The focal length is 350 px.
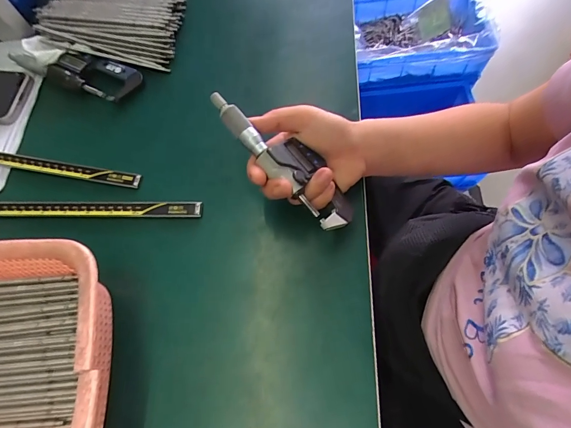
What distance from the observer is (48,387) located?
283mm

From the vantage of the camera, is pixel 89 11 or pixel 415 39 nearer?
pixel 89 11

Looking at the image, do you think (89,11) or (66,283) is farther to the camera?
(89,11)

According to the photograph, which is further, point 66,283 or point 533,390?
point 66,283

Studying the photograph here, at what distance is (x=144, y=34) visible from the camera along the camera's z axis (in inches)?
16.39

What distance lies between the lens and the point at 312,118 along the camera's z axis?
304mm

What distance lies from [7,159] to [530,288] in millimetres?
516

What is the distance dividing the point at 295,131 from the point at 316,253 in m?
0.113

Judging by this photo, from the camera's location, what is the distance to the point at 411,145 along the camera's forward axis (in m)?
0.350

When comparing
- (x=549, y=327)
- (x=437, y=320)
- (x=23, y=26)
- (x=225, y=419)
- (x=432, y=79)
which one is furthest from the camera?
(x=432, y=79)

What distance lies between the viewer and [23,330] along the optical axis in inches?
11.20

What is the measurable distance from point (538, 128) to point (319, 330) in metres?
0.295

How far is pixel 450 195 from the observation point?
55.0cm

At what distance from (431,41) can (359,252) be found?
32.62 inches

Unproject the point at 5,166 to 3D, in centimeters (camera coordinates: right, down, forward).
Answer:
(-31.4, -5.4, 39.1)

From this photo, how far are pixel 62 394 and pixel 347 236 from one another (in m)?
0.274

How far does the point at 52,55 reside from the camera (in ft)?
1.353

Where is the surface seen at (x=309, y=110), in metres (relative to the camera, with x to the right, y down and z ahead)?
(0.021, -0.090, 0.305)

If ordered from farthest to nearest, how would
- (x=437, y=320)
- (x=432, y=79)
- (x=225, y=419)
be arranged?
(x=432, y=79) > (x=437, y=320) > (x=225, y=419)

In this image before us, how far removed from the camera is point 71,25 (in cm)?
41.2

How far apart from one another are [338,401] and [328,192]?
175mm

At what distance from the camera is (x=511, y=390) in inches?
9.21

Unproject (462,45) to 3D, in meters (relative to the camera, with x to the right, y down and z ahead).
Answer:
(0.473, -0.449, 0.930)
